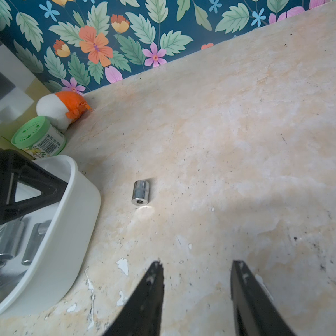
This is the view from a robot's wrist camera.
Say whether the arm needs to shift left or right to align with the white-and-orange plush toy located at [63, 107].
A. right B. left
B. left

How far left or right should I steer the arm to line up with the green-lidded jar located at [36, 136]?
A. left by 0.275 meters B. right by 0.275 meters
A. left by 0.275 meters

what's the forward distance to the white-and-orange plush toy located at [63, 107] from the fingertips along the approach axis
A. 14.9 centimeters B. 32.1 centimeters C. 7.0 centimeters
B. 32.1 centimeters

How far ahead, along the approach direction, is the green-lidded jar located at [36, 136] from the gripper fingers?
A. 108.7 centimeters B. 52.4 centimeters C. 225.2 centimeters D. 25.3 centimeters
D. 25.3 centimeters

